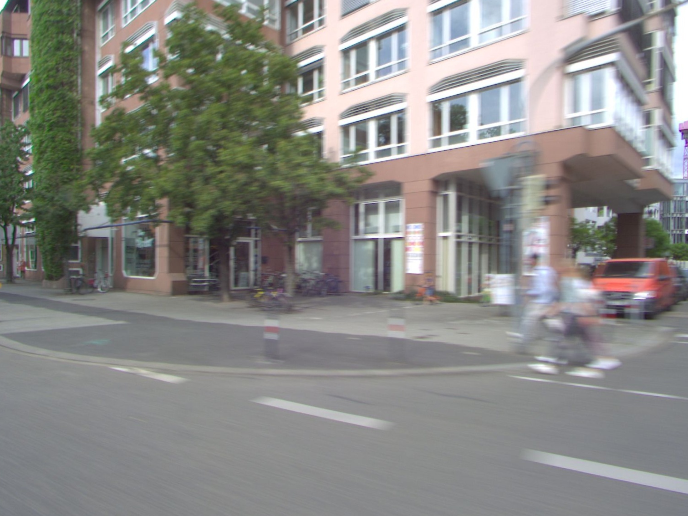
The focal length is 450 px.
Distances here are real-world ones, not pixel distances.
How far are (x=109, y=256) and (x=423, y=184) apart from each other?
715 inches

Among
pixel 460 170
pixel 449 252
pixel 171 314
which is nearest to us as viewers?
pixel 171 314

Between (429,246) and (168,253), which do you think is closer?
(429,246)

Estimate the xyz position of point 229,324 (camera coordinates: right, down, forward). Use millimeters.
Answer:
(-2964, 1665, 11597)

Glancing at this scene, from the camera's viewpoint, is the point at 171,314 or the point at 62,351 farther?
the point at 171,314

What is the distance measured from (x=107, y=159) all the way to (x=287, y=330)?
337 inches

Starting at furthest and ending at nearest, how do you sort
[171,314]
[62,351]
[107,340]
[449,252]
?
[449,252] → [171,314] → [107,340] → [62,351]

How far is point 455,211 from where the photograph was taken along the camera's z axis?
1850cm

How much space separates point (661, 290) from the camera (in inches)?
549

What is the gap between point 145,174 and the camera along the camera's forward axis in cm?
1485

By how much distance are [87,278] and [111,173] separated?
1175 cm

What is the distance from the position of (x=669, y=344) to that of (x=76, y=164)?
26.7 metres

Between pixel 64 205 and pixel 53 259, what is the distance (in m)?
6.70

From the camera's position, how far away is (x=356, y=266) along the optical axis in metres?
22.3

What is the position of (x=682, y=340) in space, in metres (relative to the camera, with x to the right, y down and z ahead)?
(7.41, 1.73, 9.76)

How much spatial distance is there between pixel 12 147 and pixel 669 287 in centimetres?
3478

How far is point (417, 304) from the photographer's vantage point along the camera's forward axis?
55.2 ft

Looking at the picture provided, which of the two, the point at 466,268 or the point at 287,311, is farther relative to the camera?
the point at 466,268

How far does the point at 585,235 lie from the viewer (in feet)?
121

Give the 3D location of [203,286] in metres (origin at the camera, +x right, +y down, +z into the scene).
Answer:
(-6.24, 1.23, 19.81)

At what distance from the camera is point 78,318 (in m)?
12.2

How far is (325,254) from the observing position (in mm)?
22385

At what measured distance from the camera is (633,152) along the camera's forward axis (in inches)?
652
